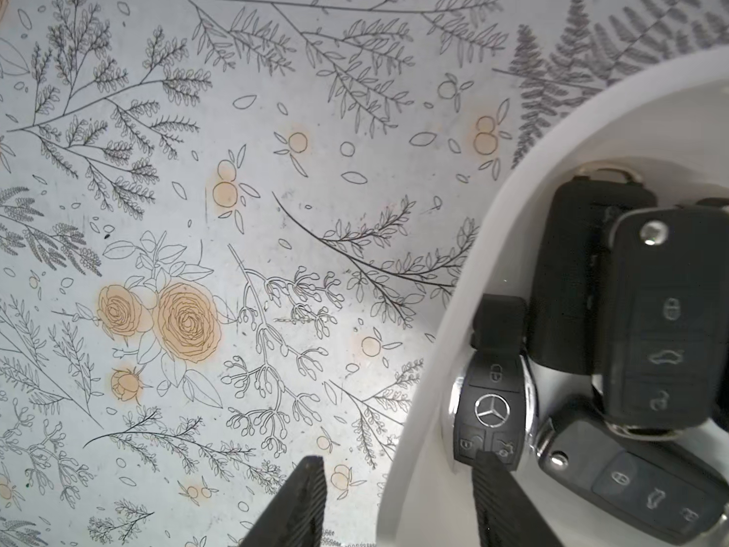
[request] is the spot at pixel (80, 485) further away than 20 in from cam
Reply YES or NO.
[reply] NO
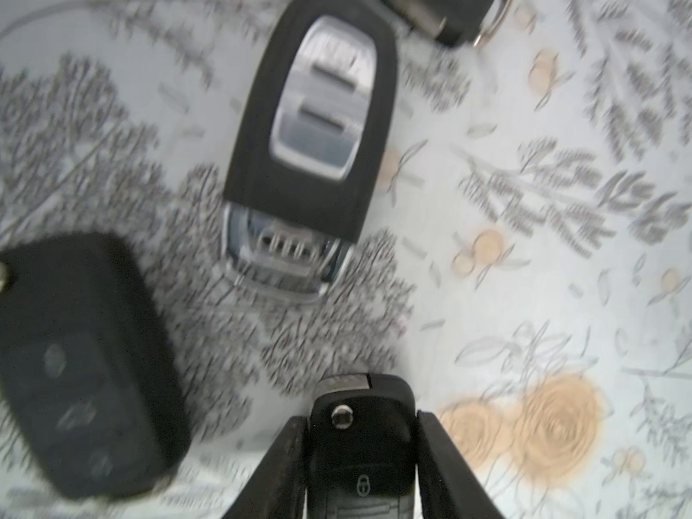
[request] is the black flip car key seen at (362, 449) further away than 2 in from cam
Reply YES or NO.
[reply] YES
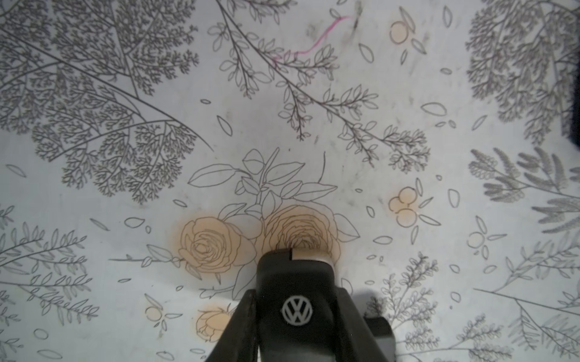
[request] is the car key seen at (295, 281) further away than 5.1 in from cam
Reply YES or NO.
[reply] NO
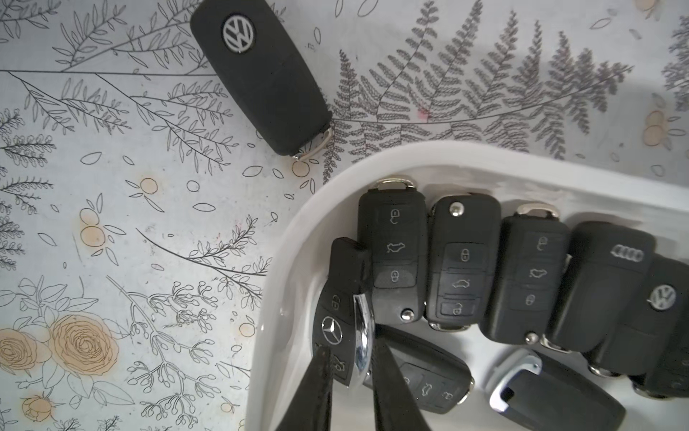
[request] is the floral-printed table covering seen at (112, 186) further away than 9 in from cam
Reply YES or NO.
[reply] NO
